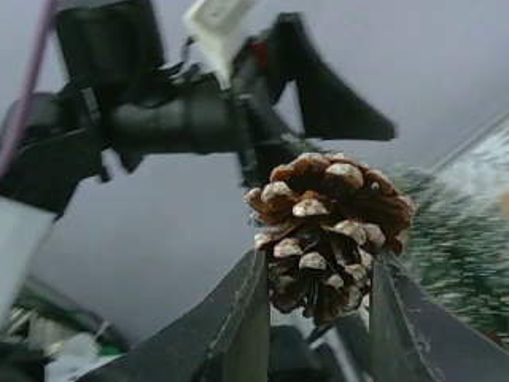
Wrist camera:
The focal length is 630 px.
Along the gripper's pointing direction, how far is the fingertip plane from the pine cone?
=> 0.017m.
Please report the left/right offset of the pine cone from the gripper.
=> Right by 0.004m.
